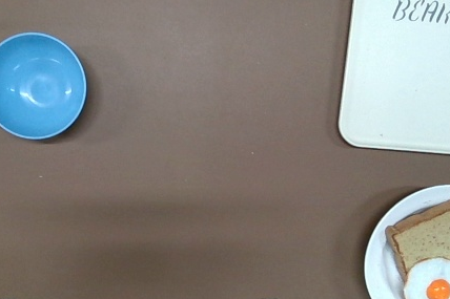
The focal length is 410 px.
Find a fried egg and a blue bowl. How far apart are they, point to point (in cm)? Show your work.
Fried egg: pixel (434, 289), depth ≈ 55.7 cm
Blue bowl: pixel (33, 77), depth ≈ 56.1 cm
Gap in the image plane ≈ 62.7 cm
Depth gap = 56.1 - 55.7 = 0.4 cm
Distance = sqrt(gap in the image plane^2 + depth gap^2) = sqrt(62.7^2 + 0.4^2) = 62.7 cm
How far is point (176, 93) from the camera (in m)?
0.572
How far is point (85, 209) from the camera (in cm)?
58.8
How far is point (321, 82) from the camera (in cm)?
56.9
